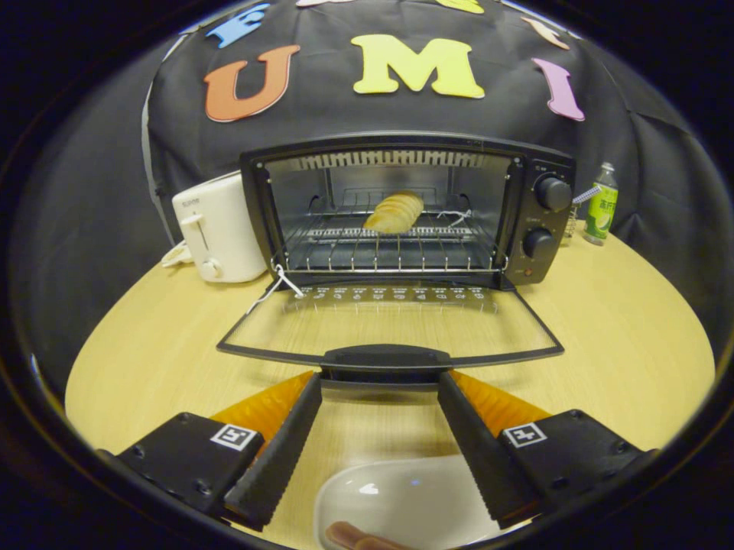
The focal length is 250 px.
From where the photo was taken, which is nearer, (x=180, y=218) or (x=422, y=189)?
(x=180, y=218)

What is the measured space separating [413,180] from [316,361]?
0.357 m

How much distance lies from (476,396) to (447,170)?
1.197ft

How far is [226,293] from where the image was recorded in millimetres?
299

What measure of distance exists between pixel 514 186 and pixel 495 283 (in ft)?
0.409

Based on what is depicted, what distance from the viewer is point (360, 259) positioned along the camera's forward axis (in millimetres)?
278

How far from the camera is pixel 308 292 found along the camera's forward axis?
28.6 centimetres

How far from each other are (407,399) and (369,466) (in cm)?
6.8

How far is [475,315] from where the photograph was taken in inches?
9.30

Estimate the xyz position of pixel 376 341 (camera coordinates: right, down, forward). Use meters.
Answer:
(0.008, 0.068, 0.219)

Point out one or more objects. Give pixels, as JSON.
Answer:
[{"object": "rigid door handle", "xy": [385, 358]}]

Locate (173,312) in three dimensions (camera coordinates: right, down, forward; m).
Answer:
(-0.271, 0.056, 0.268)

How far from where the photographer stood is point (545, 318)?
0.218 meters

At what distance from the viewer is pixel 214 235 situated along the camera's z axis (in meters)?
0.267

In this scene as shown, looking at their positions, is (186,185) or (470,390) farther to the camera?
(186,185)

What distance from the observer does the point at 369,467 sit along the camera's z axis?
10.9 cm

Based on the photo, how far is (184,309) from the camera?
272 millimetres

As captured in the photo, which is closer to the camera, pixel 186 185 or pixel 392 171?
pixel 392 171
